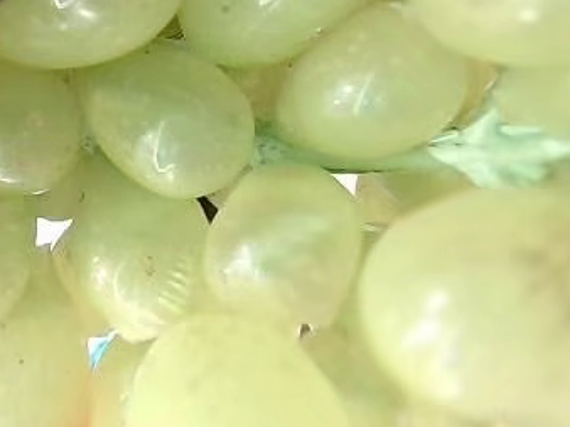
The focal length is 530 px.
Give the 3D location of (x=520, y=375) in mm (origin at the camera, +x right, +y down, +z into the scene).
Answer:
(28, 20, 77)

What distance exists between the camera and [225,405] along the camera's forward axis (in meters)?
0.077

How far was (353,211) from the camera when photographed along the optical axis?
3.64 inches

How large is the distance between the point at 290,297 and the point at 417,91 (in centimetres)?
3.6

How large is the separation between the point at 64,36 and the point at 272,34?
3.1 cm

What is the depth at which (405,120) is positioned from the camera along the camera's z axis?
3.38 inches

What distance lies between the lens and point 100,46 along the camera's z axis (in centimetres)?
7.2

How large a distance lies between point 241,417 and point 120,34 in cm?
5.7

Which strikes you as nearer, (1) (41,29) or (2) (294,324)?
(1) (41,29)

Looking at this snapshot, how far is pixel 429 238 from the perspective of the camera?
0.272ft

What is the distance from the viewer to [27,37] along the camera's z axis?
0.068 m

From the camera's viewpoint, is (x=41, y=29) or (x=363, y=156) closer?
(x=41, y=29)

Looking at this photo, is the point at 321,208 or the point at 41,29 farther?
the point at 321,208

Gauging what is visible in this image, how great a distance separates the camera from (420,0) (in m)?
0.075

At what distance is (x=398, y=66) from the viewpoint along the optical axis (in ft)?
0.271

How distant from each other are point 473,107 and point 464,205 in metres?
0.016

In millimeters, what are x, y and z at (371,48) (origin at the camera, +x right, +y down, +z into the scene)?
(12, -24, 83)

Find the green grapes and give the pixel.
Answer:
[322, 196]
